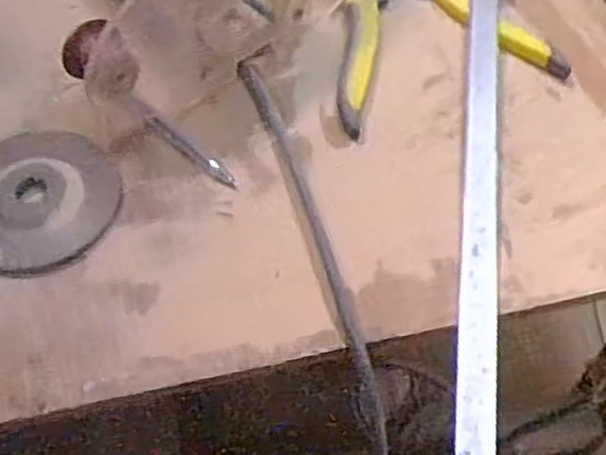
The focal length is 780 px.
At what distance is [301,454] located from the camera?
0.48m

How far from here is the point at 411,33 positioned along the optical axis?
463 mm

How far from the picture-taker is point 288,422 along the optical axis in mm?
472

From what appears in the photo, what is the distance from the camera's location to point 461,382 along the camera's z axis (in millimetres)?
352

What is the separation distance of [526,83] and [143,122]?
8.51 inches

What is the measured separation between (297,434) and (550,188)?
0.21m

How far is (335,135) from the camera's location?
1.398 ft

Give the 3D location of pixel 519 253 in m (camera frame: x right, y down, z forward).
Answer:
(0.107, 0.013, 0.386)

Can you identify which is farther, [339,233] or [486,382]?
[339,233]

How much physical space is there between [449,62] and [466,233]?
11.9cm

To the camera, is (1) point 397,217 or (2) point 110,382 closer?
(2) point 110,382

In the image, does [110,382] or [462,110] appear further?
[462,110]

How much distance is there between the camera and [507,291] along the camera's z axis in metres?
0.38

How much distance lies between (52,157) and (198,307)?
12.0cm

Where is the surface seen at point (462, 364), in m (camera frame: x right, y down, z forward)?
(0.072, 0.062, 0.355)

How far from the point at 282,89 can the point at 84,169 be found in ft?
0.39

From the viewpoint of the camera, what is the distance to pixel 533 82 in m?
0.44

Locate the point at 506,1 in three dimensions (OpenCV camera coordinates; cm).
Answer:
(12.4, -13.7, 47.7)

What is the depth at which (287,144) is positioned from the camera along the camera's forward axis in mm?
420

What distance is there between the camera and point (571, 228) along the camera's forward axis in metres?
0.39

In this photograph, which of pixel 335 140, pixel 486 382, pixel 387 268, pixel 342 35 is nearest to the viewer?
pixel 486 382

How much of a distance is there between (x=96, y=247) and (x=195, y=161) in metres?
0.07

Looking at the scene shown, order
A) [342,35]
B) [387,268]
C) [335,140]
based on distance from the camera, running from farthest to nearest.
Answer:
[342,35]
[335,140]
[387,268]
